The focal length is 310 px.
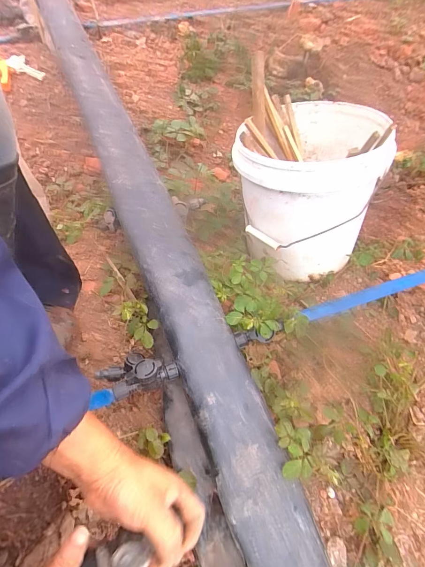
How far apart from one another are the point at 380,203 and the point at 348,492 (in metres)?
0.68

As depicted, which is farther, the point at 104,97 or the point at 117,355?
the point at 104,97

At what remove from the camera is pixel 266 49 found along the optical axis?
3.336 ft

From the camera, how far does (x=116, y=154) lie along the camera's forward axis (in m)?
0.57

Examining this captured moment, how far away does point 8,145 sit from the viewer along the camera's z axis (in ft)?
0.95

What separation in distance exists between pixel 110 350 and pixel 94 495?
0.24 metres

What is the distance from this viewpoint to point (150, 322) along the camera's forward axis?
472 millimetres

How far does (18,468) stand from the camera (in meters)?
0.26

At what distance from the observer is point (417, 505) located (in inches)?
18.51

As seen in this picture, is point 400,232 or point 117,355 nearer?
point 117,355

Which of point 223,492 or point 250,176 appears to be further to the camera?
point 250,176

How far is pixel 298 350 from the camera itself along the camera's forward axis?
1.791 ft

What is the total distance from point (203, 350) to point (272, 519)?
0.21m

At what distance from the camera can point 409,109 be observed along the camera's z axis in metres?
1.06

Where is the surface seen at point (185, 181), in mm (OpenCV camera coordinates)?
(-56, -213, 644)

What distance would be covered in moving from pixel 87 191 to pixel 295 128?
1.634 feet

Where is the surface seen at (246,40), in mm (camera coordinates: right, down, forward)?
(111, -800, 1018)

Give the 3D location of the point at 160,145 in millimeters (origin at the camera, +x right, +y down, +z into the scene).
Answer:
(-139, -370, 826)

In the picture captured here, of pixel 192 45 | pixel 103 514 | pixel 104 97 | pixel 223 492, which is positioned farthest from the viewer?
pixel 192 45

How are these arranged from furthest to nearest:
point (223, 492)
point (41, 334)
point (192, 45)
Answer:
point (192, 45), point (223, 492), point (41, 334)

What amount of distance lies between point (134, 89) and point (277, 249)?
70.0 cm

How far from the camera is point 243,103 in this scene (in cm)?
90.9

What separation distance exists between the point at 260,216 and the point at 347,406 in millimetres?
353
